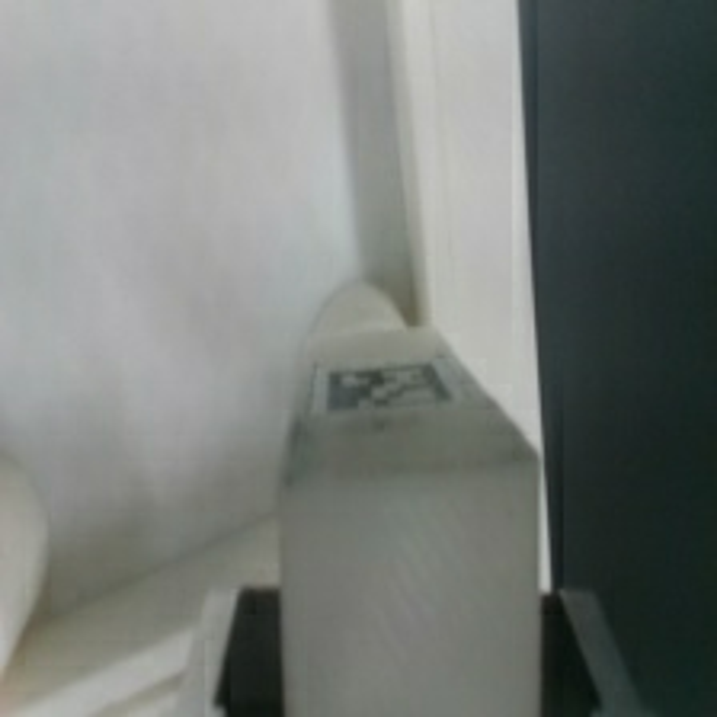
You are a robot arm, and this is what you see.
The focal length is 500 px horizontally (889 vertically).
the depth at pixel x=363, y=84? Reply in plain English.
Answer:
I'd estimate 142 millimetres.
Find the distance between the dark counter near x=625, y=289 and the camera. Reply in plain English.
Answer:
About 166 millimetres from the camera.
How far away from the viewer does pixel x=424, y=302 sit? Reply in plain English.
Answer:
It's roughly 134 millimetres from the lens.
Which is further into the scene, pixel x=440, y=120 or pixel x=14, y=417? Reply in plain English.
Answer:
It would be pixel x=14, y=417.
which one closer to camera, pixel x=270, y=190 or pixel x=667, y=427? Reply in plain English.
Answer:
The nearer one is pixel x=270, y=190.
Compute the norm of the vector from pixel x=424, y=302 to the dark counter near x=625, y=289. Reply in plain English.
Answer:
Estimated: 76 millimetres.
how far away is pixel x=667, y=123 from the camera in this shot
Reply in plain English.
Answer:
It's 158 millimetres away.
